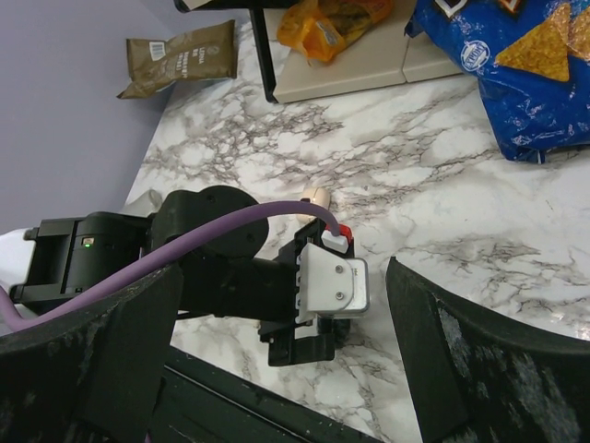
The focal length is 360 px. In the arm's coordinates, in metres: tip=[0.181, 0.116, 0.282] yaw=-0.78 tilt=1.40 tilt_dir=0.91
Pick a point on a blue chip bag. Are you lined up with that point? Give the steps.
Blue chip bag: pixel (525, 48)
Spot straight below the gripper: (450, 354)
Offset right in the picture ≈ 0.141 m
Offset up in the picture ≈ 0.256 m
Picture right, in the arm's axes = (cos(yaw), sin(yaw)) = (cos(-0.78), sin(-0.78)) = (0.711, -0.703)
Picture up, in the arm's axes = (-sin(yaw), cos(yaw)) = (0.703, 0.711)
Move = offset right × picture right + offset up × picture up = 0.141 × (0.711, -0.703) + 0.256 × (0.703, 0.711) = (0.280, 0.083) m
New position = tip + move = (0.181, 0.116) + (0.280, 0.083) = (0.461, 0.199) m
Distance to move = √(0.280² + 0.083²) = 0.292 m
Lined up (within 0.02 m)? 0.292 ≥ 0.02, so no
